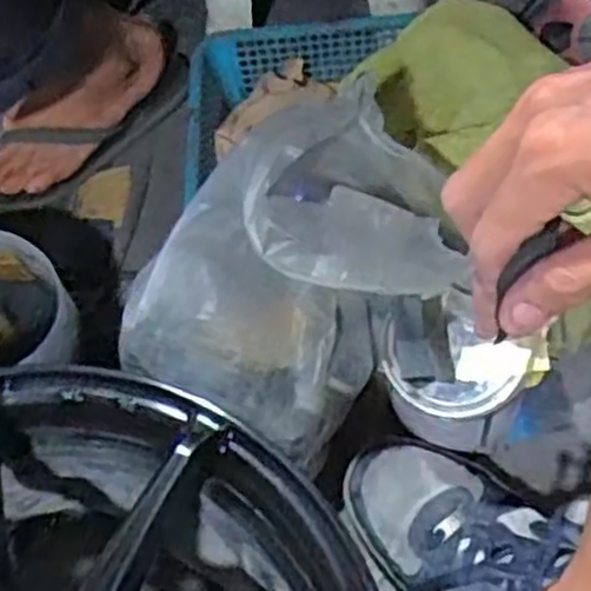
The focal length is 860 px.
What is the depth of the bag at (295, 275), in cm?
59.5
